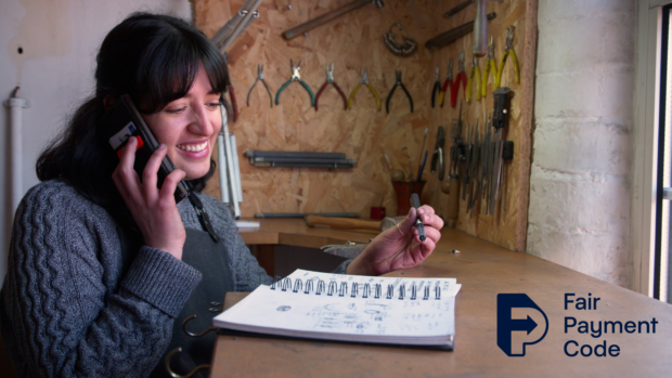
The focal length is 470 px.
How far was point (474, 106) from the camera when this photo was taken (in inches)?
76.2

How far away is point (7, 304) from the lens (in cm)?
81

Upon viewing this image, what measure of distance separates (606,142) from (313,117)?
4.71 ft

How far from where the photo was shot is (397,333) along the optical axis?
0.58 m

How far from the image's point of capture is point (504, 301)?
86 cm

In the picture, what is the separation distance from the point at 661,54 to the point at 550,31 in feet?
1.00

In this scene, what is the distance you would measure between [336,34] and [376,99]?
40 cm

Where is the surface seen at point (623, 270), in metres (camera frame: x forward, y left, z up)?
(1.38, -0.84, -0.24)

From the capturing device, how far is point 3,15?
1.90 metres

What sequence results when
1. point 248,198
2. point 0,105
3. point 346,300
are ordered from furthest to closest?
point 248,198 > point 0,105 > point 346,300

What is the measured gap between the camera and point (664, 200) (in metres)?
1.29

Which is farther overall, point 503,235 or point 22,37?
point 22,37

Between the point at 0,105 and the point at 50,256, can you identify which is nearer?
the point at 50,256

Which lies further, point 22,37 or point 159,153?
point 22,37

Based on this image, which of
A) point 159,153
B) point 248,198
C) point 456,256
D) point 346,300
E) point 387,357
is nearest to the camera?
point 387,357

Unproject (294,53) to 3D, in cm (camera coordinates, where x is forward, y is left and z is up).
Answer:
(242, 21, 70)

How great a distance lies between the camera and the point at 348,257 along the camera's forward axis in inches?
65.2

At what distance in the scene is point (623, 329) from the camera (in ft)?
2.30

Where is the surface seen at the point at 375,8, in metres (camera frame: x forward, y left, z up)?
(2.49, -0.21, 0.96)

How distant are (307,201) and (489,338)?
1887 mm

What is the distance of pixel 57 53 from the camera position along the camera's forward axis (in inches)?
79.8

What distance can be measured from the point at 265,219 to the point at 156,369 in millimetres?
1476

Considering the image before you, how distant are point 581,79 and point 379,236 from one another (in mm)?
809
